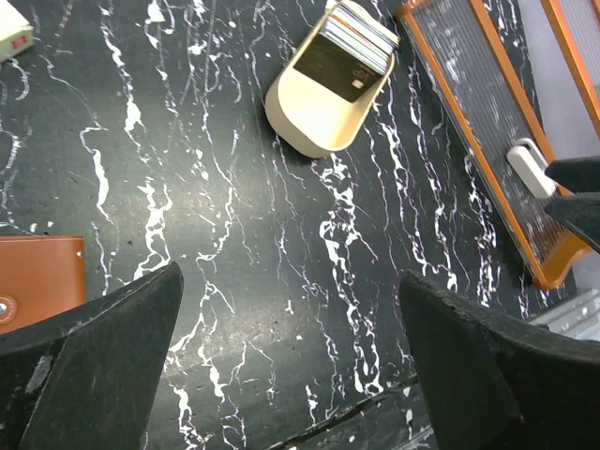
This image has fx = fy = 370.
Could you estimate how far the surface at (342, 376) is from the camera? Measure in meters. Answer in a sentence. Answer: The camera is 0.417 m from the surface at (342, 376).
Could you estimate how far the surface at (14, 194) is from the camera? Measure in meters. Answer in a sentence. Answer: The camera is 0.288 m from the surface at (14, 194).
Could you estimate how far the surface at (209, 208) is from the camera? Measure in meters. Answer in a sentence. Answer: The camera is 0.363 m from the surface at (209, 208).
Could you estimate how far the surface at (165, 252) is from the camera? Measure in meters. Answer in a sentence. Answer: The camera is 0.339 m from the surface at (165, 252).
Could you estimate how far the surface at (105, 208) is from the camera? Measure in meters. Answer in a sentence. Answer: The camera is 0.318 m from the surface at (105, 208).
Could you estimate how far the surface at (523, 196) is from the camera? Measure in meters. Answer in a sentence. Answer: The camera is 0.617 m from the surface at (523, 196).
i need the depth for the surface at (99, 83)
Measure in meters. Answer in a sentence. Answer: Its depth is about 0.326 m.
